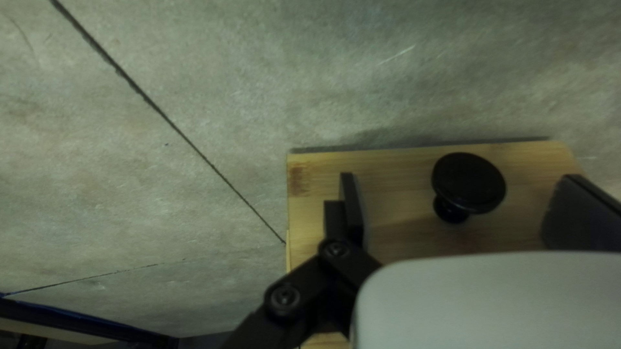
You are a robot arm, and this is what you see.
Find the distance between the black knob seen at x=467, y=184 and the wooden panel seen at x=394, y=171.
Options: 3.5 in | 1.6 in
1.6 in
